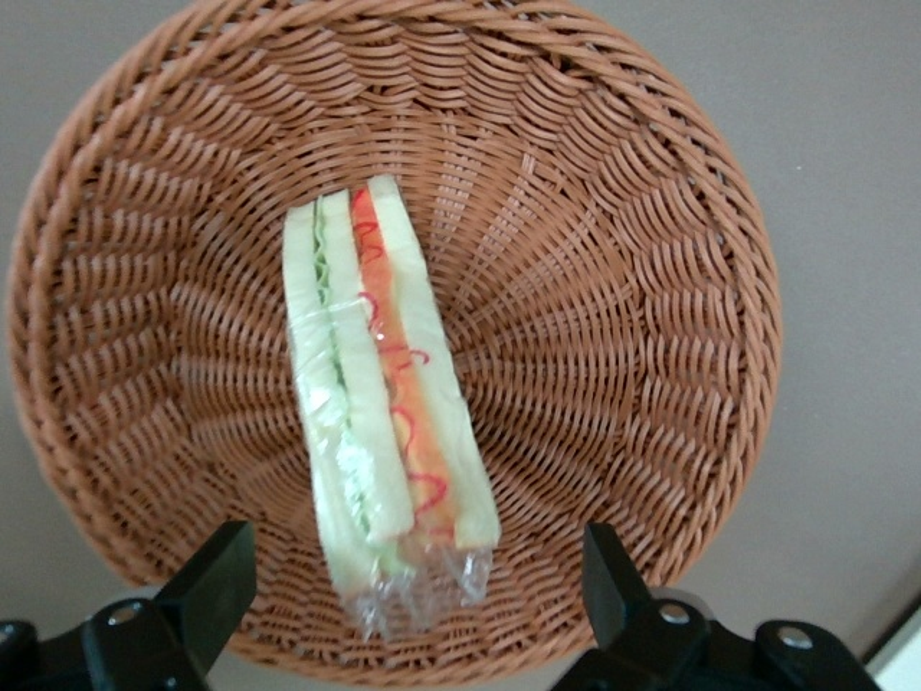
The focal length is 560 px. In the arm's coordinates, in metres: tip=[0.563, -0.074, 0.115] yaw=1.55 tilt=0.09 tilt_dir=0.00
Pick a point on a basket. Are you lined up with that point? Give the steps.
Basket: pixel (586, 216)
Spot straight below the gripper: (423, 531)
Offset right in the picture ≈ 0.066 m
Offset up in the picture ≈ 0.087 m
Picture right, in the arm's axes = (cos(yaw), sin(yaw)) = (cos(1.55), sin(1.55)) = (0.021, 1.000)
Picture up, in the arm's axes = (-sin(yaw), cos(yaw)) = (-1.000, 0.021)
Move = offset right * picture right + offset up * picture up = 0.066 * (0.021, 1.000) + 0.087 * (-1.000, 0.021) = (-0.086, 0.068) m
Goal = tip + move = (0.563, -0.074) + (-0.086, 0.068) = (0.477, -0.006) m
Length of the move = sqrt((-0.086)^2 + 0.068^2) = 0.110 m
Lined up (within 0.02 m)? 0.110 >= 0.02, so no
